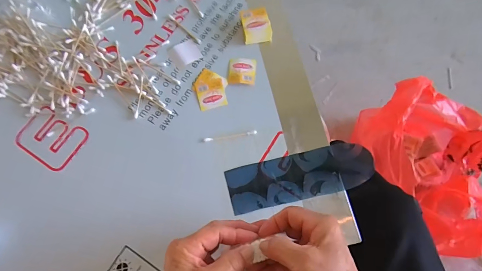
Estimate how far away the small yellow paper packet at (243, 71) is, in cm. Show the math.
Endpoints: (228, 71), (256, 71)
Actual size ≈ 4.2 cm
Size in the image = 256 − 228 = 28 px
Focal length ≈ 300 px
Depth = focal length × actual size ÷ size in the image = 300 × 4.2 ÷ 28 = 45.0 cm
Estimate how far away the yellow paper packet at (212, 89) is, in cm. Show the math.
Endpoints: (205, 68), (205, 110)
Actual size ≈ 6.2 cm
Size in the image = 110 − 68 = 42 px
Depth = focal length × actual size ÷ size in the image = 300 × 6.2 ÷ 42 = 44.3 cm
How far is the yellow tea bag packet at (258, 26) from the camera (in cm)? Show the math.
Endpoints: (252, 8), (259, 43)
Actual size ≈ 5.4 cm
Size in the image = √((259 − 252)² + (43 − 8)²) = 36 px
Depth = focal length × actual size ÷ size in the image = 300 × 5.4 ÷ 36 = 45.0 cm
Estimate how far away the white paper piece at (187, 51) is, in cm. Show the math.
Endpoints: (171, 60), (198, 47)
Actual size ≈ 4.5 cm
Size in the image = √((198 − 171)² + (60 − 47)²) = 30 px
Depth = focal length × actual size ÷ size in the image = 300 × 4.5 ÷ 30 = 45.0 cm
